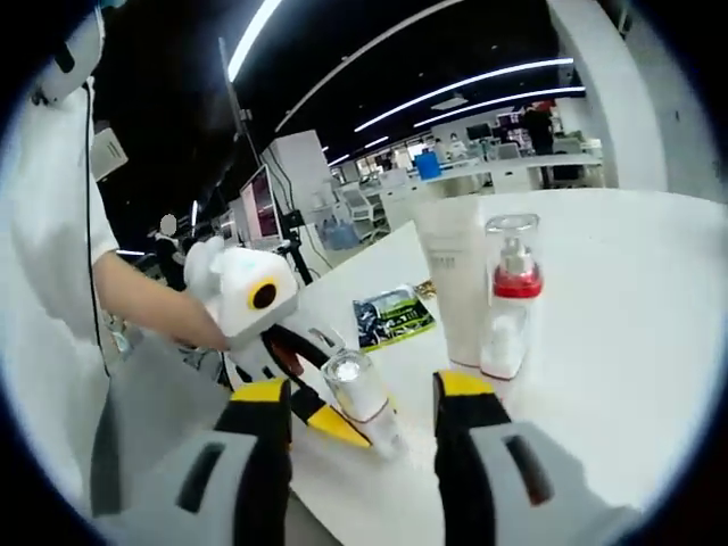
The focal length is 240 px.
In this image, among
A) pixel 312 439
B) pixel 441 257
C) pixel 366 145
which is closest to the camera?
pixel 441 257

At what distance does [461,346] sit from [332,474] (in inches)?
6.83

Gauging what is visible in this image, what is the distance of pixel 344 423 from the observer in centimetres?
14.6

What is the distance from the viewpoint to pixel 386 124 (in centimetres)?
482.5

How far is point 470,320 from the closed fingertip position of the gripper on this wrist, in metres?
0.093

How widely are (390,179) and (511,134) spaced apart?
285.7 cm

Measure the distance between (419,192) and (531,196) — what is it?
2013 millimetres

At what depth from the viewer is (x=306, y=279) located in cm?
89.0

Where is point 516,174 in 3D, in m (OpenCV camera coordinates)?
(1.425, -0.893, 1.728)

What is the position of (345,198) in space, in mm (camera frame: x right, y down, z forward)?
(-275, -1202, 3795)

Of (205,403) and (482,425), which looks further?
(205,403)

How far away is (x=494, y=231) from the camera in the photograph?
0.462ft

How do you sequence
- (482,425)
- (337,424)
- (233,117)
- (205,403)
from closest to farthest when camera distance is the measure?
1. (482,425)
2. (337,424)
3. (205,403)
4. (233,117)

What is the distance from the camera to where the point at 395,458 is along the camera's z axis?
0.165m

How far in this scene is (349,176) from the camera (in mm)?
5267

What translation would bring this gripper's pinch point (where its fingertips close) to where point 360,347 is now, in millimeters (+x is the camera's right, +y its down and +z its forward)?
(-14, 57, 215)

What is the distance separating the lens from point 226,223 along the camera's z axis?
144.1cm

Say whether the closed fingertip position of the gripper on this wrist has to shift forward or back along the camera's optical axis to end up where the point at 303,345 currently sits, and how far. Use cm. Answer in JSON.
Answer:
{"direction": "forward", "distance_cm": 6.9}

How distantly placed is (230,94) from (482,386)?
0.659 m

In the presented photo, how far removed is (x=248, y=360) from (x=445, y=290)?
169 mm

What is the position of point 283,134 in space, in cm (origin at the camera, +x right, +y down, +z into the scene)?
(-164.9, -289.1, 426.0)

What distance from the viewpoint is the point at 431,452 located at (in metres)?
0.159

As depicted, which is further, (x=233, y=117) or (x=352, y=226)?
(x=352, y=226)

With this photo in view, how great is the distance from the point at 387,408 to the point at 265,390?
0.086 m

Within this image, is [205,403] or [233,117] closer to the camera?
[205,403]

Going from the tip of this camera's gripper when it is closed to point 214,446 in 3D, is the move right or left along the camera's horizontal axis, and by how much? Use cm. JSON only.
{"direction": "left", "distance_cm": 5.6}

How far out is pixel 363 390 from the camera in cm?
12.7
